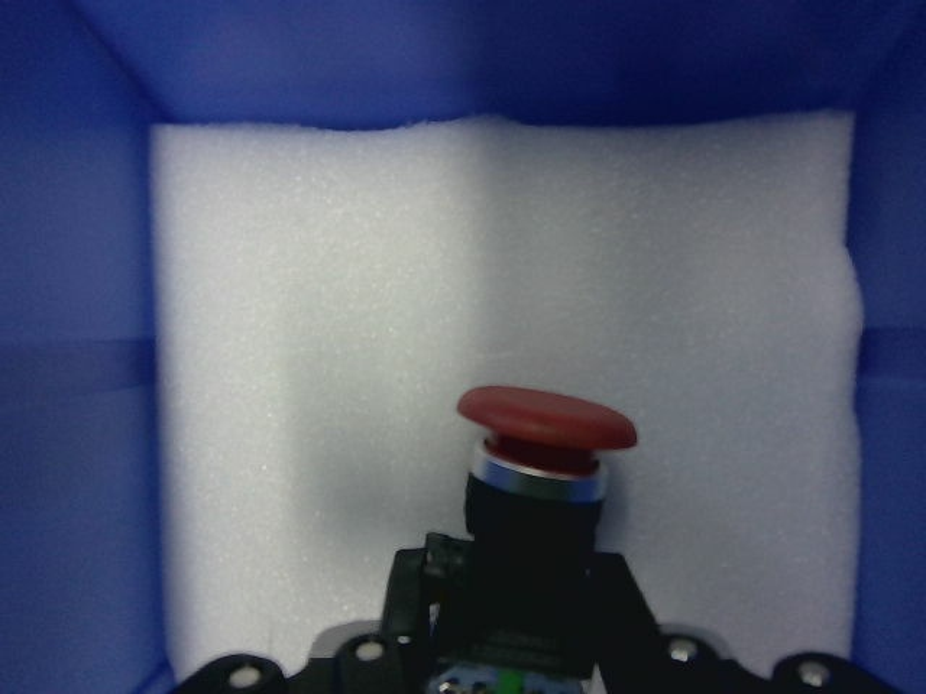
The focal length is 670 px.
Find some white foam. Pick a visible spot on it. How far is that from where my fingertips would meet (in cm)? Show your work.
Where the fingertips would meet: pixel (518, 590), depth ≈ 16.0 cm
White foam: pixel (434, 289), depth ≈ 16.6 cm
Ahead = object depth - fingertip depth = 16.6 - 16.0 = 0.6 cm
Right of the fingertips ≈ -2.0 cm
Down from the fingertips ≈ -7.2 cm
Total distance = sqrt(ahead^2 + right^2 + down^2) = sqrt(0.6^2 + (-2.0)^2 + (-7.2)^2) = 7.5 cm
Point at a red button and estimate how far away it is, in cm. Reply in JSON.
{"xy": [546, 420], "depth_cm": 13.7}
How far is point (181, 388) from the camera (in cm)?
16.9
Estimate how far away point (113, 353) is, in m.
0.153
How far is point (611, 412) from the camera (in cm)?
14.7
